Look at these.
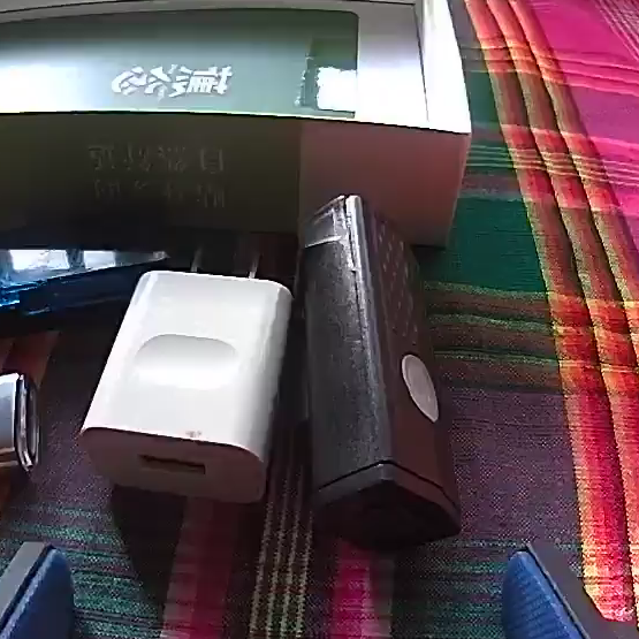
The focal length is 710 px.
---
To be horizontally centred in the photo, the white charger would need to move right.
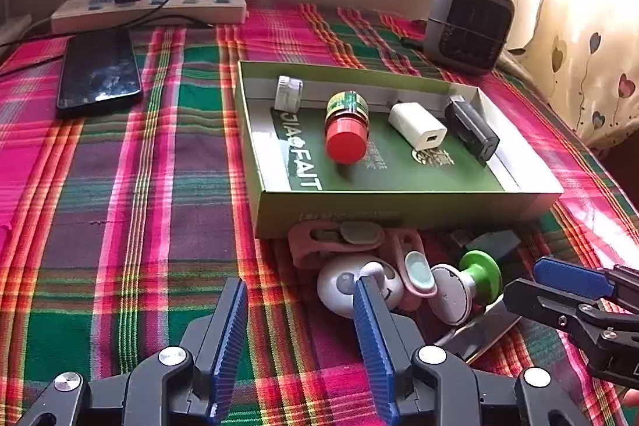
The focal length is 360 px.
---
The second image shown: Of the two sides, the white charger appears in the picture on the right.
